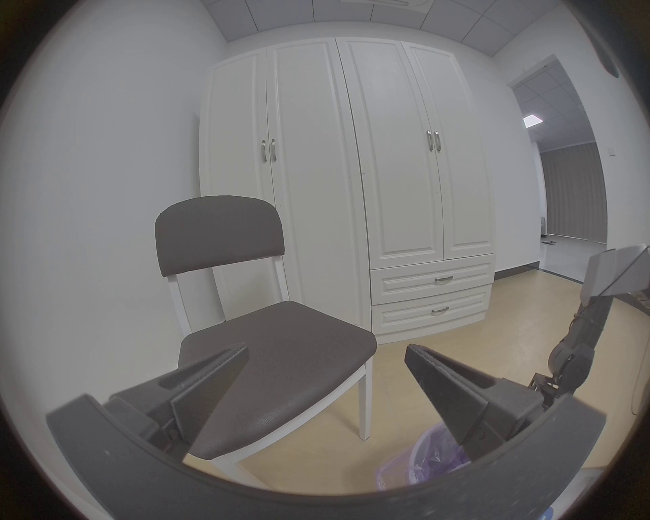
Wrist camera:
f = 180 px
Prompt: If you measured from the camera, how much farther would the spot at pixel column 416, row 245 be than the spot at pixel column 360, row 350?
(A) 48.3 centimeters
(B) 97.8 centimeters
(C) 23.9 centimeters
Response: A

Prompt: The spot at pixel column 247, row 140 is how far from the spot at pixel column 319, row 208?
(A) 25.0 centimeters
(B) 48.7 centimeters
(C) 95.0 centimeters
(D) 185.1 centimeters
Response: B

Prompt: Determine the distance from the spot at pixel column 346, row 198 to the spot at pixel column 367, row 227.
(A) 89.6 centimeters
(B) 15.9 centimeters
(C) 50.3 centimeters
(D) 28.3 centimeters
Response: B

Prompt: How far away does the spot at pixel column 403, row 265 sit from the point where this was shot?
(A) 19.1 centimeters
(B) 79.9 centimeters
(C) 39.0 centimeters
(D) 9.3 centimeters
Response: B

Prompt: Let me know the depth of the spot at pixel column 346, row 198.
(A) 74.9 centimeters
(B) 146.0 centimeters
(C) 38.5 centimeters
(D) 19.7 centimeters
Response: A

